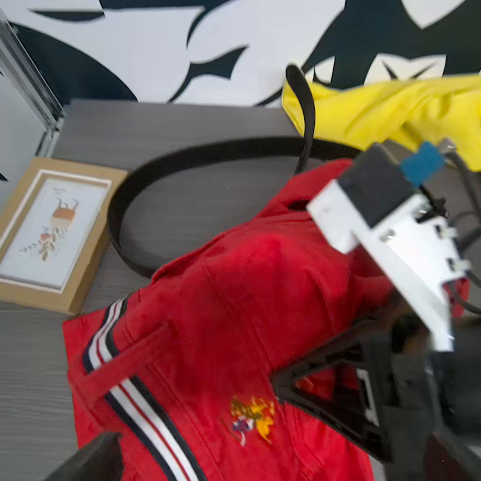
How far must the end effector move forward until its tips are level with the belt at (123,198)? Roughly is fine. Answer: 38 centimeters
So is the belt at (123,198) left of the fingers, or right of them? Answer: left
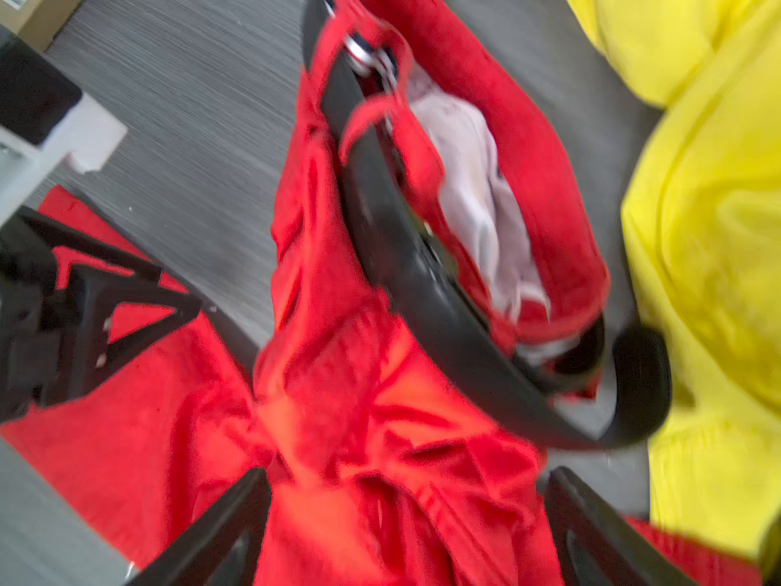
How far must the end effector move forward until its tips are level with the yellow trousers at (749,254)? Roughly is fine. Answer: 13 centimeters
So is the yellow trousers at (749,254) left of the fingers, or right of them? Answer: right
